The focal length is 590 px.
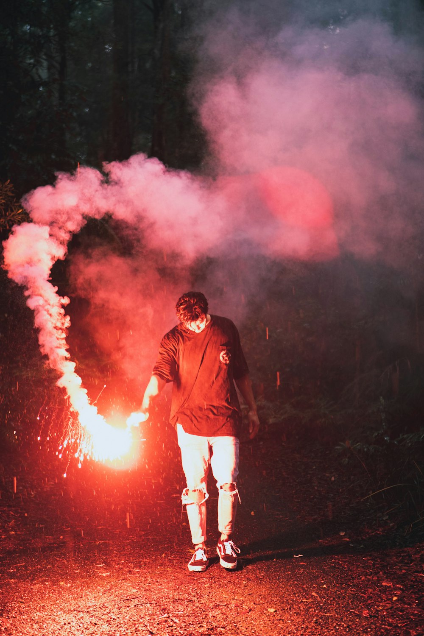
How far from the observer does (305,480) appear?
7078 millimetres

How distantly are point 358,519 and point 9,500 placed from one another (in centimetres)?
360

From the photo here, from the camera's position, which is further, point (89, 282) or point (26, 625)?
point (89, 282)

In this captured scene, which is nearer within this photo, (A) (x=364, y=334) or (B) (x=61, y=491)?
(B) (x=61, y=491)

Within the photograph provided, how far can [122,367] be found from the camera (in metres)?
10.3

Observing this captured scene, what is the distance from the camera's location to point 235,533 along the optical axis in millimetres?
5195

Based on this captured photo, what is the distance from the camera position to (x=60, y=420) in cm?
885

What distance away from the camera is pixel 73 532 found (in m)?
5.30

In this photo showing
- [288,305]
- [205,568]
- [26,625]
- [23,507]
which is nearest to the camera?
[26,625]

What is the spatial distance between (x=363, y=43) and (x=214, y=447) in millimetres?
6755

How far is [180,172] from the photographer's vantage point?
11102 millimetres

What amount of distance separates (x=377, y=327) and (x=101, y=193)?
16.2ft

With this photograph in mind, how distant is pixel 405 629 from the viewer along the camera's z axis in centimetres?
336

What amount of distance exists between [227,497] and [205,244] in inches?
279

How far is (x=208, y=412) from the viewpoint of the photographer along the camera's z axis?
429cm

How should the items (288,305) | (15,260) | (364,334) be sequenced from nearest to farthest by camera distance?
(15,260) < (364,334) < (288,305)

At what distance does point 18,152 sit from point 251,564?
29.0ft

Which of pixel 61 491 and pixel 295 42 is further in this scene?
pixel 295 42

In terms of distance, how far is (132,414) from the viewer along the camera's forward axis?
4.27m

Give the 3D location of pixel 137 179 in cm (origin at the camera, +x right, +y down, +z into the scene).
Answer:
(-121, -223, 959)

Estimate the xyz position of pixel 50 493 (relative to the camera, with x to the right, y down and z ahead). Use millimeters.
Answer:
(-1798, 1959, 6602)

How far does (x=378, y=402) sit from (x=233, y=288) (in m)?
4.74

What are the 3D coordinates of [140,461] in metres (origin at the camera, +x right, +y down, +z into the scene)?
(-0.97, 1.95, 8.03)
